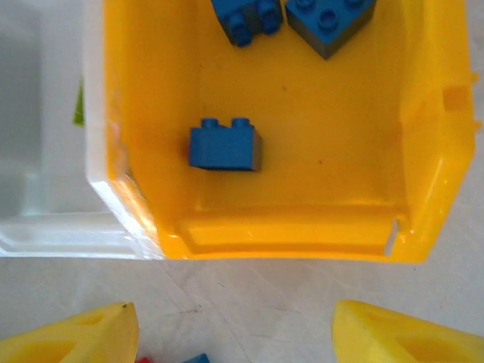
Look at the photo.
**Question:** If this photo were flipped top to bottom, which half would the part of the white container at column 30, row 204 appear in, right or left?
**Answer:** left

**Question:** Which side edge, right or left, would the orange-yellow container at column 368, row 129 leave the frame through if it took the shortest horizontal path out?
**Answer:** right

